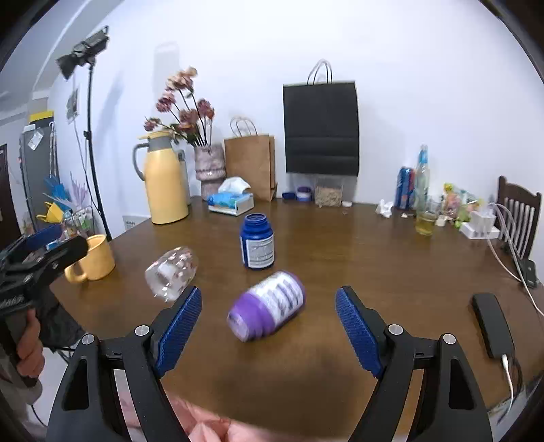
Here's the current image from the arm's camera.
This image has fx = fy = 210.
What is the distance between the camera and the cup at [172, 273], in m? Tell me briefly.
=> Around 0.303 metres.
What is the distance between the camera and the surface at [319, 341], in m? Tell me briefly.
=> Around 0.240 metres.
What is the distance between the camera and the surface at [108, 320], in m? Tell me briefly.
=> Around 0.256 metres.
What is the distance between the camera and the surface at [352, 385], in m? Tell me briefly.
=> Around 0.173 metres.
What is the distance between the camera and the surface at [339, 148], in m? Tell me briefly.
=> Around 0.604 metres.
What is the distance between the camera and the surface at [146, 216], in m? Tell me briefly.
=> Around 1.180 metres.
Is the surface at [347, 137] at less than 0.24 metres from the camera?
=> no
